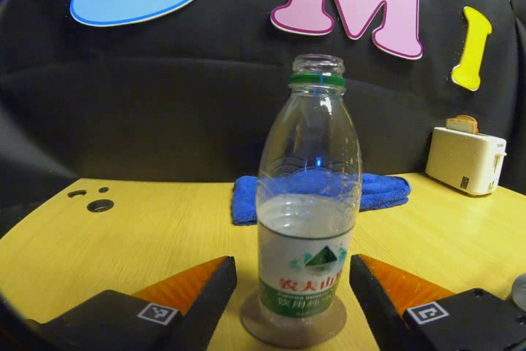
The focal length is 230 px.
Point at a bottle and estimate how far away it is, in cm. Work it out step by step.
Position in the image: (310, 160)
Endpoints: (256, 195), (358, 204)
Apparent size = sqrt((358 - 256)^2 + (204 - 195)^2) = 102 px
Actual size ≈ 5.6 cm
Distance = focal length * actual size / apparent size = 230 * 5.6 / 102 = 12.6 cm
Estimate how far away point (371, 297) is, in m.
0.097
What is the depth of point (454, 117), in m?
0.561
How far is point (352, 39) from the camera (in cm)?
39.7
